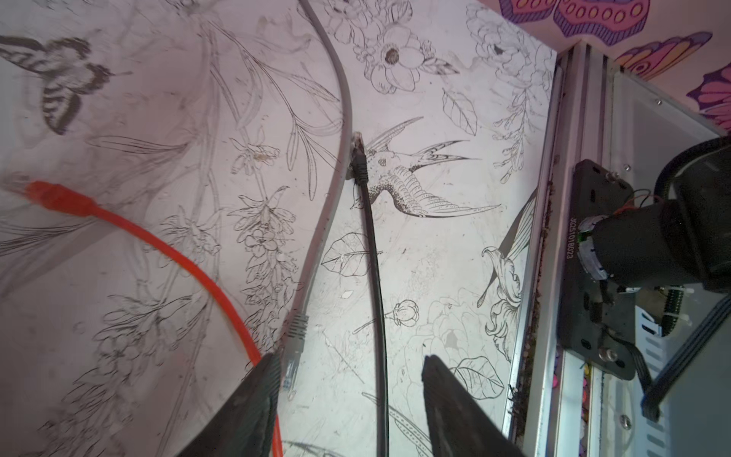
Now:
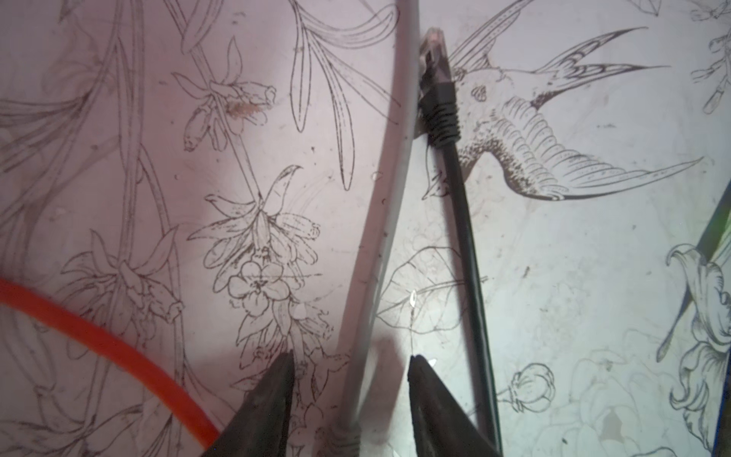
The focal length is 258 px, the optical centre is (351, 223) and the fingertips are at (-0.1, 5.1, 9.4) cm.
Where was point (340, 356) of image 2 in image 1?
[300, 282]
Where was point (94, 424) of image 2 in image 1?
[165, 303]
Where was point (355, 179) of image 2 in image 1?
[315, 195]
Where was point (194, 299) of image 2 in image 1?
[226, 245]
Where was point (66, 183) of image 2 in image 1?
[170, 182]
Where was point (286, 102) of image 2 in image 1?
[284, 156]
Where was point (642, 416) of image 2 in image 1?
[469, 337]
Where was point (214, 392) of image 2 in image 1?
[231, 293]
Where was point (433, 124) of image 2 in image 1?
[356, 173]
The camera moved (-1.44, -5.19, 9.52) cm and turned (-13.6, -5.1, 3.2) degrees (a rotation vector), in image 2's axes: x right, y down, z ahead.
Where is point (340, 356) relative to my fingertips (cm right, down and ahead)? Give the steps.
Same point in image 1: (300, 282)
Lens distortion: small
With the camera's turn undone = (300, 282) rotated by (13.6, 5.1, -3.2) degrees = (326, 221)
Disparity in y = 221 - 356 = -135 px
Pixels from centre = 221 - 223 = -2 px
Depth = (focal length * move down - pixels from centre * move ahead) / disparity = (258 * (-5.19) - (-2) * 9.52) / (-135) = (-1339.02 - (-19.04)) / (-135) = -1319.98 / (-135) = 9.8 cm
Right of the camera ~ -0.4 cm
Down from the camera ~ 4.7 cm
From the fingertips = (right, down, depth) - fingertips = (-0.4, 4.7, 9.8) - (-0.1, 5.1, 9.4) = (-0.3, -0.4, 0.4) cm
Would closing now pinch that exact spot? yes
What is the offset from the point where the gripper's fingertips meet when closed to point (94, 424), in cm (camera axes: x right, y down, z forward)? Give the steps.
Same point in image 1: (165, 303)
Lens distortion: small
With the camera's turn undone = (165, 303) rotated by (13.6, 5.1, -3.2) degrees = (208, 245)
Disparity in y = 245 - 424 = -179 px
Pixels from centre = 245 - 223 = 22 px
Depth = (focal length * move down - pixels from centre * move ahead) / disparity = (258 * (-5.19) - 22 * 9.52) / (-179) = (-1339.02 - 209.44) / (-179) = -1548.46 / (-179) = 8.7 cm
Right of the camera ~ -8.6 cm
Down from the camera ~ 6.4 cm
From the fingertips = (right, down, depth) - fingertips = (-8.6, 6.4, 8.7) - (-0.1, 5.1, 9.4) = (-8.5, 1.3, -0.7) cm
Would closing now pinch that exact spot? no
